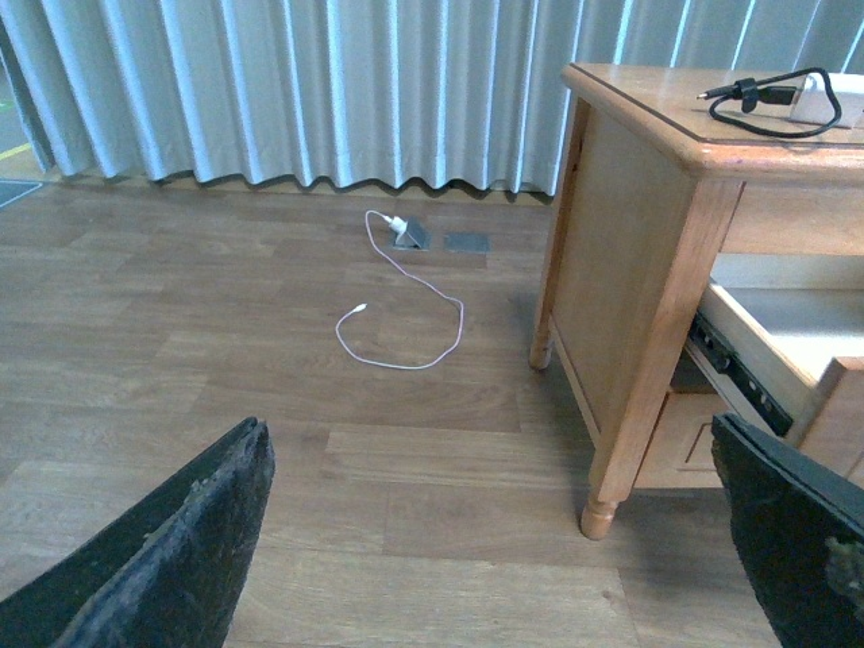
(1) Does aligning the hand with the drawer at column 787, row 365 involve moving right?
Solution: Yes
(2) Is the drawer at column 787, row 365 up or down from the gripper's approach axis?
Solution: Down
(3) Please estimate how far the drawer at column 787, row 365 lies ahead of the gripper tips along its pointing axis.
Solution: 24.0 cm
